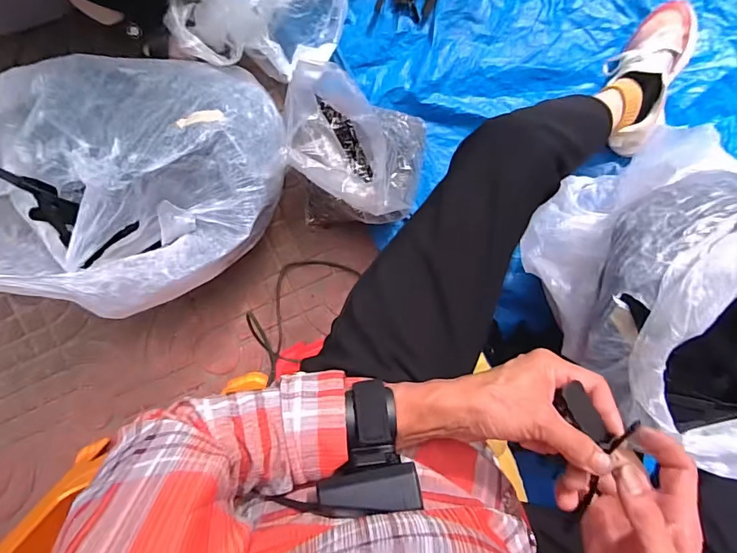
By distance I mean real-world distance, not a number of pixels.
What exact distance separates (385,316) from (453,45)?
531 millimetres

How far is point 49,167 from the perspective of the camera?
0.571m

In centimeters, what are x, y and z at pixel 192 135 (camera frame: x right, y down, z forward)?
(-22.0, -17.6, 56.1)

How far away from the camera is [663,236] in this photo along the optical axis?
465 mm

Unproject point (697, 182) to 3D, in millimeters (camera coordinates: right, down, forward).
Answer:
(356, -101, 486)

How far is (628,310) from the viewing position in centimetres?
44.8

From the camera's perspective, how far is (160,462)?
229 millimetres

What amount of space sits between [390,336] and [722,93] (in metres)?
0.762

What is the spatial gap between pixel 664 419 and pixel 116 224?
2.132ft

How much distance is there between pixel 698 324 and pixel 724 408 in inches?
7.20

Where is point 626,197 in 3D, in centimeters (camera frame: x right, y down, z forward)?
(34.2, -10.6, 59.6)

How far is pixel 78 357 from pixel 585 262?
85.0 centimetres

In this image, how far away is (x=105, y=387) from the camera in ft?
2.667

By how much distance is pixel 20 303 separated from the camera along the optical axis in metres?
0.800

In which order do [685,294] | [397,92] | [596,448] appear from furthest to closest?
[397,92] → [685,294] → [596,448]

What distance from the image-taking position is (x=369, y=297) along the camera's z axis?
0.463 metres

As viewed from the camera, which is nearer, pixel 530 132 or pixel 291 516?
pixel 291 516

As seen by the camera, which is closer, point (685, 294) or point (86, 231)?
point (685, 294)

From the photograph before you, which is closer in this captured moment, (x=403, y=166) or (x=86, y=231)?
(x=86, y=231)

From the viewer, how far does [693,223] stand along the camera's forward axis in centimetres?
45.9

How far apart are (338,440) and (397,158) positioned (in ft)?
1.540

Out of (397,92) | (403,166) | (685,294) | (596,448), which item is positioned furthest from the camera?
(397,92)

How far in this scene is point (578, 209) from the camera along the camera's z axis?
66.4cm
